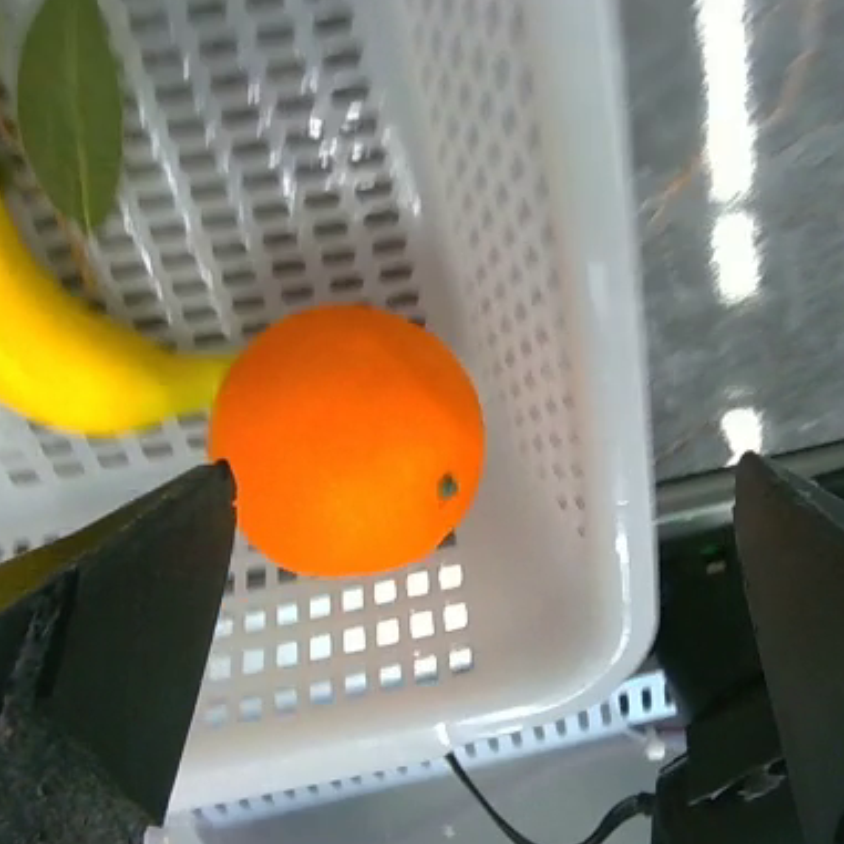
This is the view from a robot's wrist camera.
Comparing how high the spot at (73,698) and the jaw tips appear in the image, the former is lower.
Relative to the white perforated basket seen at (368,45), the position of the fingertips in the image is lower.
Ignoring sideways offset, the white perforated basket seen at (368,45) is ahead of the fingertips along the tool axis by 140 mm.
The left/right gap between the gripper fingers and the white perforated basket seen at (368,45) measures 32 mm left.
